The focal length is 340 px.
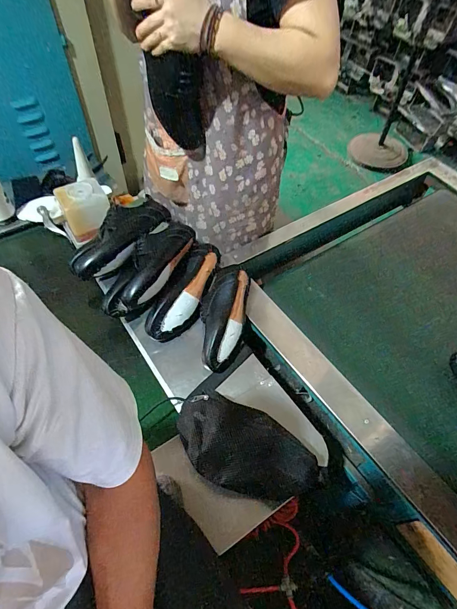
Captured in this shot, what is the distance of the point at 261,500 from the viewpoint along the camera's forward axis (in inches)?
22.76

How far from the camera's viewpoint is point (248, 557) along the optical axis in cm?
78.9

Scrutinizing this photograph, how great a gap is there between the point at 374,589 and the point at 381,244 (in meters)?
0.893

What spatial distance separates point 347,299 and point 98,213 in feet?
2.247

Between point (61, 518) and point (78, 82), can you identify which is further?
point (78, 82)

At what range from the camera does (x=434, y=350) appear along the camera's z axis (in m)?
0.819

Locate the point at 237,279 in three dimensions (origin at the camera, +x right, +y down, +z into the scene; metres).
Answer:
(0.021, -0.050, 0.797)

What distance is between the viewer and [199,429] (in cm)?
61.6

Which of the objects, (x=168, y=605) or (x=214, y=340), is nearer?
(x=168, y=605)

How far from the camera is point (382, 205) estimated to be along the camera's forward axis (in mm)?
1299

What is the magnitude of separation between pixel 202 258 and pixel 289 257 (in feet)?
1.151

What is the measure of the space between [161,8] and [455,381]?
914 millimetres

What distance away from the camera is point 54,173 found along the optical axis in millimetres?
1147

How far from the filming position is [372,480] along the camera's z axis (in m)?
0.715

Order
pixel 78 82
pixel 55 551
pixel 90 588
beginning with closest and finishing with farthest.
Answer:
pixel 55 551
pixel 90 588
pixel 78 82

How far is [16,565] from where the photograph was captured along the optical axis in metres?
0.253

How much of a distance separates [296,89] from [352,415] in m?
0.654

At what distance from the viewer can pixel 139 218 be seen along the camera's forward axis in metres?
0.864

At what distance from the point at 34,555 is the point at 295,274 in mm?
801

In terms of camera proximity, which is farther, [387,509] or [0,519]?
[387,509]

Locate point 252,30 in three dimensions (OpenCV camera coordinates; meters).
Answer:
(0.040, -0.447, 0.641)

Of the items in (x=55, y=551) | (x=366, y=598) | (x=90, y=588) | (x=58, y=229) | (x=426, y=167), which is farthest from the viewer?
(x=426, y=167)

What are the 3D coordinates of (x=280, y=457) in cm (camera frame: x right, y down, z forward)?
(9.3, 27.7, 58.4)
